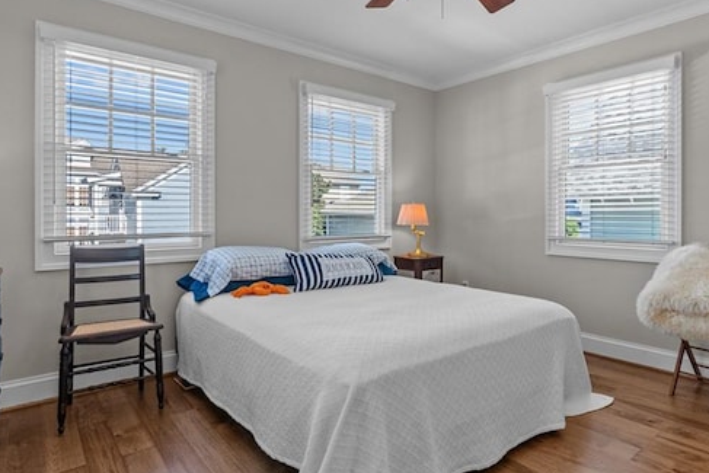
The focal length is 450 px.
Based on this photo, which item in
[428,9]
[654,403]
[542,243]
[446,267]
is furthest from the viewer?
[446,267]

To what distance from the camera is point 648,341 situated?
328 centimetres

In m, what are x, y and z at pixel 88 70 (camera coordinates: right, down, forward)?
(-1.72, -1.08, 3.09)

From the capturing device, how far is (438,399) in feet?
6.04

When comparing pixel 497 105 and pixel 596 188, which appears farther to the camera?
pixel 497 105

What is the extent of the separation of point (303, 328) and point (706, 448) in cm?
207

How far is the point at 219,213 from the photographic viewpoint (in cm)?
359

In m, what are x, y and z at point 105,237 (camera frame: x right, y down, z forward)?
(-1.62, 0.01, 3.12)

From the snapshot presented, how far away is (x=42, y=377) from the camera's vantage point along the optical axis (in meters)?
2.99

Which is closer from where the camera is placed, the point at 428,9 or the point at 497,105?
the point at 428,9

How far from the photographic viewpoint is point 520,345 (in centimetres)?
218

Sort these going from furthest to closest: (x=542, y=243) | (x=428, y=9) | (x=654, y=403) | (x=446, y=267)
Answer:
1. (x=446, y=267)
2. (x=542, y=243)
3. (x=428, y=9)
4. (x=654, y=403)

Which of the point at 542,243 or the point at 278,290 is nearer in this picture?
the point at 278,290

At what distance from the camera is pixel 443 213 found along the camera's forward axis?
4.96 m

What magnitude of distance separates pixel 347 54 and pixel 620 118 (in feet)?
7.95

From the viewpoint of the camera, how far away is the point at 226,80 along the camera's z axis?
3.60 meters

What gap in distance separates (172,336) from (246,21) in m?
2.44

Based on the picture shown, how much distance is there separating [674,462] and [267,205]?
124 inches

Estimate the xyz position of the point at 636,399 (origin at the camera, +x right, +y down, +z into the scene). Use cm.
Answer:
(179, 103, 271)

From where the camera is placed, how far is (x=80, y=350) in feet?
10.2

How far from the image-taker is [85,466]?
7.18 feet

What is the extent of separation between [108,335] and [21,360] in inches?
29.9

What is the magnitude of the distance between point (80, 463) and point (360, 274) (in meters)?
1.92
